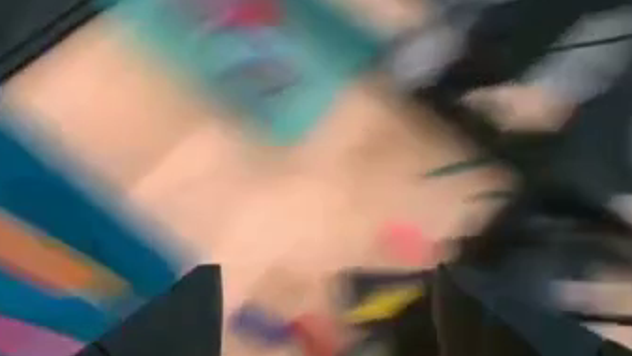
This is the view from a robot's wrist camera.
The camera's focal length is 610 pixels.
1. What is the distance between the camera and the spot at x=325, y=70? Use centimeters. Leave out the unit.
71.8
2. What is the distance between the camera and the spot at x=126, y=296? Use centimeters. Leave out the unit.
49.9
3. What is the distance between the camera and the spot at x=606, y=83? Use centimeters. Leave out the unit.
42.5
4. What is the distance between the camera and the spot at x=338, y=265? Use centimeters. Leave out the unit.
60.5
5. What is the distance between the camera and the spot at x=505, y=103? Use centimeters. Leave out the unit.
80.8
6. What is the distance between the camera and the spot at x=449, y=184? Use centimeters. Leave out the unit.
72.2
